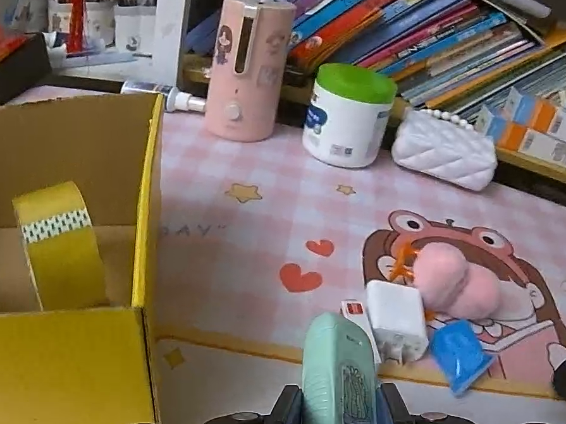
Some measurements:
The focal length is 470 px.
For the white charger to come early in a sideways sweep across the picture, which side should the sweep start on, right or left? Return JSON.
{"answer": "right"}
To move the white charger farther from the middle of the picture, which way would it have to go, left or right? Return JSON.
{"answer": "right"}
